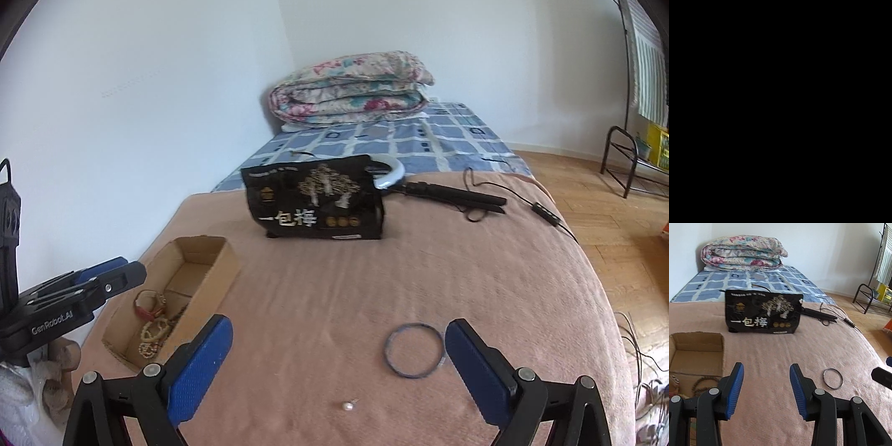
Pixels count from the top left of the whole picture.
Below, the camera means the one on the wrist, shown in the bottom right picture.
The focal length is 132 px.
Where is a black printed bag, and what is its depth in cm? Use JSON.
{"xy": [764, 313], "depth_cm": 40.1}
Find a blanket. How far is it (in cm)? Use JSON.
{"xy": [765, 352], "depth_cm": 37.9}
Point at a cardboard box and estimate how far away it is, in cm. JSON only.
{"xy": [697, 339], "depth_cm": 32.1}
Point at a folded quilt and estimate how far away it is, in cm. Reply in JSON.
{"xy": [743, 252], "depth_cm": 95.3}
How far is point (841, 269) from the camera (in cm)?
160.8
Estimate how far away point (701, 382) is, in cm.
27.0
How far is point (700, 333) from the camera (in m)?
0.314
